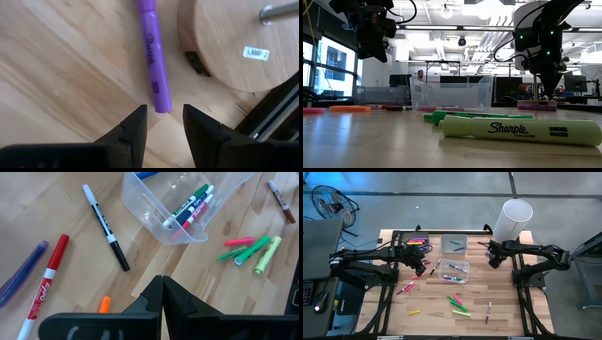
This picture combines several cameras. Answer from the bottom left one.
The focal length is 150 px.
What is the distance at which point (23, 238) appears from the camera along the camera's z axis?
18.5 cm

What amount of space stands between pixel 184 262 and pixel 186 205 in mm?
102

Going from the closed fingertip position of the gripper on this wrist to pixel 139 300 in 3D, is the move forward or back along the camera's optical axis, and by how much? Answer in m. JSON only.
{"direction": "back", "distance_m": 0.041}

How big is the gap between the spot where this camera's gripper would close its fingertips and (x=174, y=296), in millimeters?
35

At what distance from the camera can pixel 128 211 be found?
0.24m

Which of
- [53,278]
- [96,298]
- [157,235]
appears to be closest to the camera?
[53,278]

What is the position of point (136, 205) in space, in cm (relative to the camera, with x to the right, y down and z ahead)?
(-1.9, -7.3, 21.0)

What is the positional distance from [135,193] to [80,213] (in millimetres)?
86

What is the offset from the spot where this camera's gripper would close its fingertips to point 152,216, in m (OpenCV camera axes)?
(-0.008, -0.075, 0.097)

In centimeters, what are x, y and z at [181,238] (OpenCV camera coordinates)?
(4.0, -2.5, 19.9)

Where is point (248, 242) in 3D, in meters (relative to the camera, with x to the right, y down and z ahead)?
(0.219, -0.033, 0.335)

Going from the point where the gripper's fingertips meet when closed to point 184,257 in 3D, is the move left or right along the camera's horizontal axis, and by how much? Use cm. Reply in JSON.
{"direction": "right", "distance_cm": 5.1}

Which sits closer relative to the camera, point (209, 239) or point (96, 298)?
point (96, 298)

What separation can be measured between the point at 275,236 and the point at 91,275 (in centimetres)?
45.2

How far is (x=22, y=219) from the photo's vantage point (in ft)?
0.61

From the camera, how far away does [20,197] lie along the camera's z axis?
188mm

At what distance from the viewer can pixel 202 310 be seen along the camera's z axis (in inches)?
2.37

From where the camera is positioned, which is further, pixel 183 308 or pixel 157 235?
pixel 157 235

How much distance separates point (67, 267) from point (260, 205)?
1.476ft

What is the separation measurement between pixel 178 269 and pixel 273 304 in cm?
27.3

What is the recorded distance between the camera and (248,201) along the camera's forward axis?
0.36 m

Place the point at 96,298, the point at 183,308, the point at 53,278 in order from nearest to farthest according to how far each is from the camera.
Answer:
the point at 183,308 < the point at 53,278 < the point at 96,298

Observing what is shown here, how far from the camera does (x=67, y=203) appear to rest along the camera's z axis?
208 mm

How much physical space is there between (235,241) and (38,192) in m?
0.35

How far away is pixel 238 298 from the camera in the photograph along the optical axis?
0.31m

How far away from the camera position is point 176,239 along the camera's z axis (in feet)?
0.70

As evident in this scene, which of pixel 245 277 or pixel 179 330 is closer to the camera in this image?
pixel 179 330
